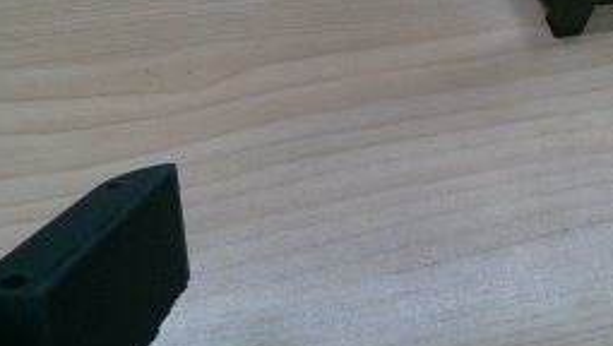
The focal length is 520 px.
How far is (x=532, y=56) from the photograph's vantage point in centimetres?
20.6

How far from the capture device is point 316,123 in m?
0.198

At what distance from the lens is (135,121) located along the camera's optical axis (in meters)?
0.205

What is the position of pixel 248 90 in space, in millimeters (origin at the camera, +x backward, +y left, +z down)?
(-207, 22, -33)

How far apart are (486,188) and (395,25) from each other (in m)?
0.083

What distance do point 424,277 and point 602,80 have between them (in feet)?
0.371

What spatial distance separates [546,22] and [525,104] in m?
0.047

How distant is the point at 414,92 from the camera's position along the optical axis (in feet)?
0.661

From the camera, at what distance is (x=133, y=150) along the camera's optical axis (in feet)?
0.656

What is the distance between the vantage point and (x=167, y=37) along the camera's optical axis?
0.223 m

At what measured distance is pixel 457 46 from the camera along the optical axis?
8.30 inches

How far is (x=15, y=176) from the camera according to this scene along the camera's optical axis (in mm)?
199

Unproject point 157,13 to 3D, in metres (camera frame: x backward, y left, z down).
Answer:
(-0.231, 0.063, -0.069)

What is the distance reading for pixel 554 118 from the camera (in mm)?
192

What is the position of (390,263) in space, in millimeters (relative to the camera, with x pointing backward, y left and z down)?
(-172, -28, 30)

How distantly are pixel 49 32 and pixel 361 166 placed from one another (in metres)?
0.145

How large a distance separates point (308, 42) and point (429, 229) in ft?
0.309

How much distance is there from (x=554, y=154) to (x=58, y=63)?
19.8cm
